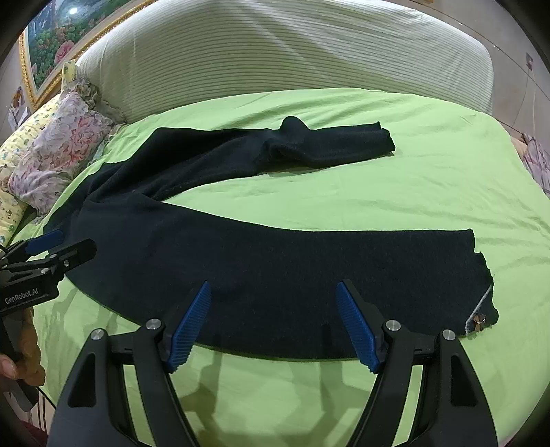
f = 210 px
In this picture, how far from the camera is the point at [203, 77]?
A. 12.2 cm
B. 22.9 cm
C. 43.0 cm
Answer:
C
In this picture, how far from the camera is the point at [164, 142]?
A. 19.9 cm
B. 30.8 cm
Answer:
B
In this picture, how far from the camera is the point at [406, 291]?
A. 16.5 cm
B. 32.3 cm
Answer:
A
In this picture, how far from the camera is the point at [230, 340]?
A. 8.5 cm
B. 4.6 cm
C. 15.8 cm
Answer:
C
